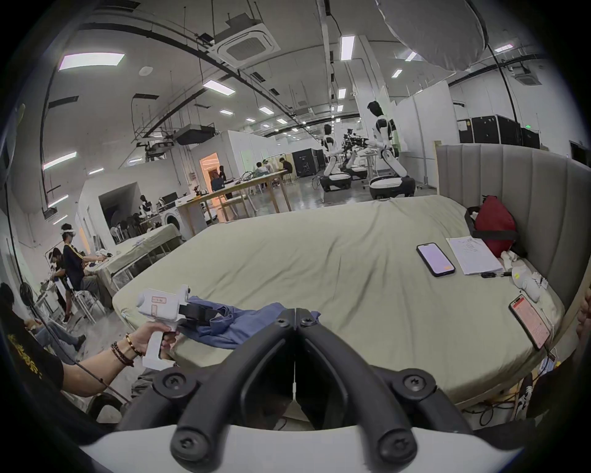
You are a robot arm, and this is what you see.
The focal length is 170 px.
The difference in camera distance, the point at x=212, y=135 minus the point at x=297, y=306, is 5.82 m.
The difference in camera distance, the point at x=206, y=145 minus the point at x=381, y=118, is 4.68 m.
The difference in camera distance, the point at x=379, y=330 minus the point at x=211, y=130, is -5.76 m.
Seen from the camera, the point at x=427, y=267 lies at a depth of 0.42 m.
